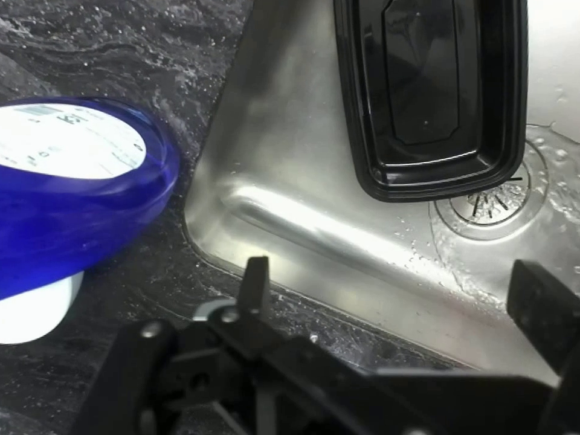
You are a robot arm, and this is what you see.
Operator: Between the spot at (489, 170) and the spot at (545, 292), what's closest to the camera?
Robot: spot at (545, 292)
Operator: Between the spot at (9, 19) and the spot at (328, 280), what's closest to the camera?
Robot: spot at (9, 19)
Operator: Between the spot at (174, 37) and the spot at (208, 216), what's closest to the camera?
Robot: spot at (174, 37)
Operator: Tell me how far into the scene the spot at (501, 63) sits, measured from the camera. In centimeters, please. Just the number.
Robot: 37.6
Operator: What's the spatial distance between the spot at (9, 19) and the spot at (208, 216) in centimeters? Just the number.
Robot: 19.5
